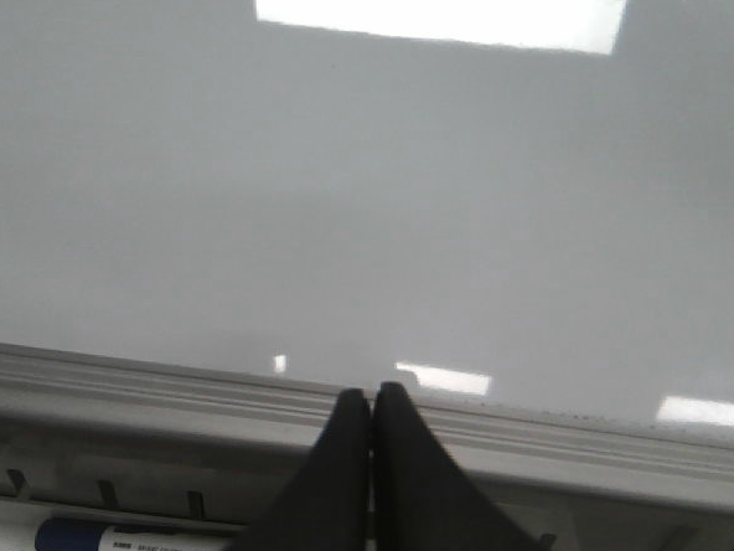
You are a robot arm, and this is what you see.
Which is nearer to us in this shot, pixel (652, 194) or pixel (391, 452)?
pixel (391, 452)

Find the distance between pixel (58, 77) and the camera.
0.181 metres

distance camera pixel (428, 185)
0.184 metres

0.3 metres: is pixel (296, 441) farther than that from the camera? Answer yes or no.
no

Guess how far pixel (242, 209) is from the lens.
0.182 metres

